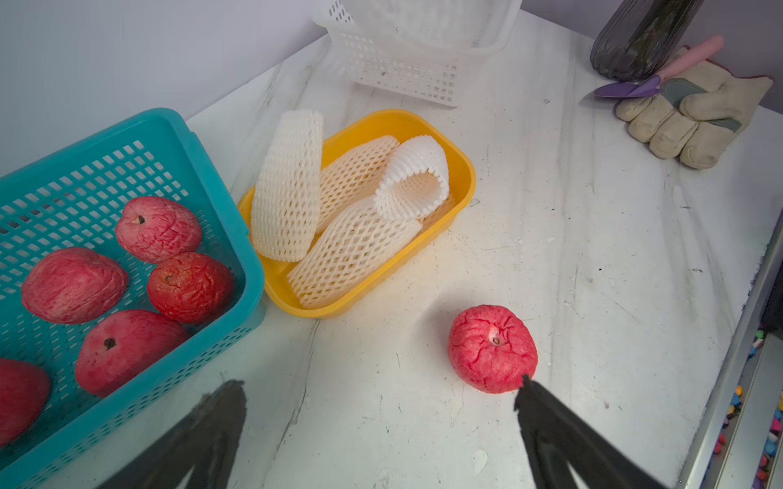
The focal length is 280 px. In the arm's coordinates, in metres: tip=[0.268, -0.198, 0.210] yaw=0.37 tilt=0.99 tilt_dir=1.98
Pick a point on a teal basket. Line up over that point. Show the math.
Teal basket: pixel (63, 199)
Spot straight below the gripper: (396, 405)
Gap right in the image ≈ -0.347 m
Gap up in the image ≈ 0.178 m
Image right, in the arm's axes = (cos(yaw), sin(yaw)) = (cos(0.37), sin(0.37)) = (0.932, 0.362)
Image up, in the arm's axes = (-sin(yaw), cos(yaw)) = (-0.362, 0.932)
Move = gap right × image right + gap up × image up = -0.347 × (0.932, 0.362) + 0.178 × (-0.362, 0.932) = (-0.388, 0.040) m
New position = tip + move = (0.268, -0.198) + (-0.388, 0.040) = (-0.120, -0.158) m
Length of the move = √((-0.388)² + 0.040²) = 0.390 m
Already lined up (within 0.02 m)? 0.390 ≥ 0.02, so no
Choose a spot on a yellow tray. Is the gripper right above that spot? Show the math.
Yellow tray: pixel (398, 123)
Spot straight below the gripper: (396, 405)
Gap right in the image ≈ 0.009 m
Gap up in the image ≈ 0.289 m
Image right, in the arm's axes = (cos(yaw), sin(yaw)) = (cos(0.37), sin(0.37)) = (0.932, 0.362)
Image up, in the arm's axes = (-sin(yaw), cos(yaw)) = (-0.362, 0.932)
Move = gap right × image right + gap up × image up = 0.009 × (0.932, 0.362) + 0.289 × (-0.362, 0.932) = (-0.096, 0.273) m
New position = tip + move = (0.268, -0.198) + (-0.096, 0.273) = (0.172, 0.075) m
Length of the move = √((-0.096)² + 0.273²) = 0.289 m
Lined up (within 0.02 m)? 0.289 ≥ 0.02, so no
